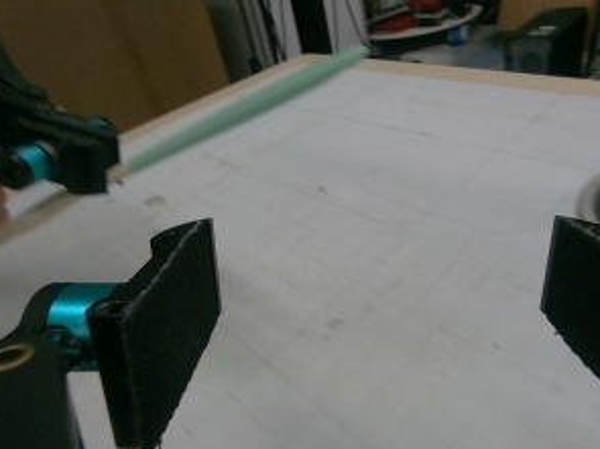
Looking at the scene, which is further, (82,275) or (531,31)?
(531,31)

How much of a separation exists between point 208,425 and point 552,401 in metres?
0.153

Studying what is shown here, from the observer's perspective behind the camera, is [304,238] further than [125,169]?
Yes

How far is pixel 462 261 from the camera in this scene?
0.256 metres

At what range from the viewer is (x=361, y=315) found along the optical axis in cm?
24.2

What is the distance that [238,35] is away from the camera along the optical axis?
2262 millimetres

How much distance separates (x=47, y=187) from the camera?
492mm

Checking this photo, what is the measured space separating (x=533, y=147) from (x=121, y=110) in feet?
5.970

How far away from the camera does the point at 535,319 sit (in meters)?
0.211

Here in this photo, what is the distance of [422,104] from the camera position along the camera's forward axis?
45.7 centimetres

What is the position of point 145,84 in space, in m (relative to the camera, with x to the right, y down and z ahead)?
(-0.633, -0.579, 1.879)

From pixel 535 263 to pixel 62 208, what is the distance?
415 millimetres

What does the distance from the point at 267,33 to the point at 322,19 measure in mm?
208

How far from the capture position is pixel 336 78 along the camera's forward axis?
588mm

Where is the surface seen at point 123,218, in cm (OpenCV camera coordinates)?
(-15.2, -0.5, 39.6)

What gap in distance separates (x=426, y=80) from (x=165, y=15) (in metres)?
1.630

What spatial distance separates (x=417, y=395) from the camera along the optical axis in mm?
195

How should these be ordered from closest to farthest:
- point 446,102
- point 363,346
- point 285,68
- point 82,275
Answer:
point 363,346
point 82,275
point 446,102
point 285,68

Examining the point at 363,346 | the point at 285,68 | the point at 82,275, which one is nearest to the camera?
the point at 363,346

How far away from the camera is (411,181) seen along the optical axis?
34.0 centimetres

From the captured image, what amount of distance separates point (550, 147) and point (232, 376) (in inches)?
11.46

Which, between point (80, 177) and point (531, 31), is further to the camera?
point (531, 31)

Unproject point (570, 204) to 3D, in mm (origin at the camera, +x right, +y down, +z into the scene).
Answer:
(177, -13, 275)
